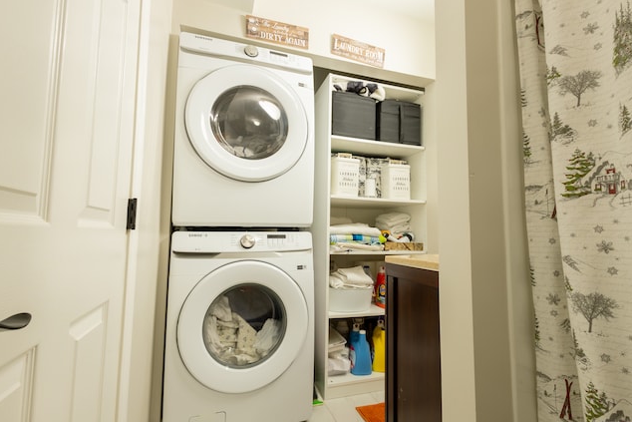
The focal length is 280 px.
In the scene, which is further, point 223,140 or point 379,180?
point 379,180

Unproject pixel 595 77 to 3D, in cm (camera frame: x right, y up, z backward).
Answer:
(50, 24, -49)

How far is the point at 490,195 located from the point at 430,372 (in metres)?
0.49

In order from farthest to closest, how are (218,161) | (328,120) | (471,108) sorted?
(328,120) > (218,161) > (471,108)

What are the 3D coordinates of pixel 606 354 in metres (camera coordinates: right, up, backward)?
(0.48, -0.24, -0.46)

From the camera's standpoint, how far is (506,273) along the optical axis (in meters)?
0.58

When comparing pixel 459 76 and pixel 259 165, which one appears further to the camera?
pixel 259 165

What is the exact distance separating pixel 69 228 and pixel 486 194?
80 centimetres

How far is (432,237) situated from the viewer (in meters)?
1.77

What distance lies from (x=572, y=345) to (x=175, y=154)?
1.39 metres

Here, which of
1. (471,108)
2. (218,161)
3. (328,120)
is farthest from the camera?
(328,120)

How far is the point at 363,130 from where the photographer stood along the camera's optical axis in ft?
5.71

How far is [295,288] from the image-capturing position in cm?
124

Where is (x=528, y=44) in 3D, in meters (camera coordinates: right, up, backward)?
(0.46, 0.36, -0.59)

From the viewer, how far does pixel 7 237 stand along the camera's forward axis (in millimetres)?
332

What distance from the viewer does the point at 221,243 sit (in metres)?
1.20

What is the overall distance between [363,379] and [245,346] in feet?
2.39

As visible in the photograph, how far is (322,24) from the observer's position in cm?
159

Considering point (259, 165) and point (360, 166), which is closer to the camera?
point (259, 165)

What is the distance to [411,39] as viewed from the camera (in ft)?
5.88

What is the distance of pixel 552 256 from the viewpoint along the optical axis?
21.9 inches

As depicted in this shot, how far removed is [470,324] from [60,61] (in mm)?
863

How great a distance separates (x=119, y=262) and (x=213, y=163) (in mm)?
597
